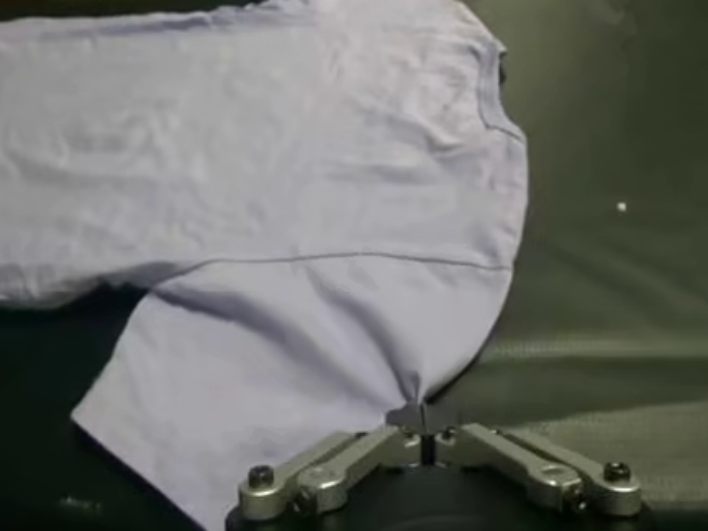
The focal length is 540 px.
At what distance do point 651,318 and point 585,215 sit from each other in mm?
81

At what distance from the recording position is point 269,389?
260mm

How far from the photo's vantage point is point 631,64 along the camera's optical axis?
432 millimetres

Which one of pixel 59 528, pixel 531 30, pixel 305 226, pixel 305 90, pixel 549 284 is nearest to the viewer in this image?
pixel 59 528

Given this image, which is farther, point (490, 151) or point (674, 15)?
point (674, 15)

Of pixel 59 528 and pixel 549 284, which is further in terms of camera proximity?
pixel 549 284

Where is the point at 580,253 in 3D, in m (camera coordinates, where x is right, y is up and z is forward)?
(0.128, 0.007, 0.295)

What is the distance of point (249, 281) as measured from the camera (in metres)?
0.287

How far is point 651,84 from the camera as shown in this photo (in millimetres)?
410

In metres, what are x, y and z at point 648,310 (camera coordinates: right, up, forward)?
(0.150, -0.023, 0.262)

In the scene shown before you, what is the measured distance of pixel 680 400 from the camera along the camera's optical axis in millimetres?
226

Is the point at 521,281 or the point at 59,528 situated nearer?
the point at 59,528

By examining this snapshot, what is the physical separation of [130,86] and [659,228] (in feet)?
1.414

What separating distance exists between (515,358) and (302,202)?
0.538ft

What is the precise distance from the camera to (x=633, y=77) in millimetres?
418

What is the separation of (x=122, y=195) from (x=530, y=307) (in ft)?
0.894

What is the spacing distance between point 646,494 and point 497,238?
0.150 m

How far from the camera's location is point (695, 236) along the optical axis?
0.963 ft

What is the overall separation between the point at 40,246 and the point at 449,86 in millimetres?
303

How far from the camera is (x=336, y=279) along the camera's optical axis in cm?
28.6

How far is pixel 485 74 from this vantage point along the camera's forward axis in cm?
42.0

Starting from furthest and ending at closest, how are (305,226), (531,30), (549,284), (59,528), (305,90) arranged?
(531,30) → (305,90) → (305,226) → (549,284) → (59,528)

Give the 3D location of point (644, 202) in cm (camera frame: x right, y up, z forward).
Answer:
(17.8, 3.9, 31.8)
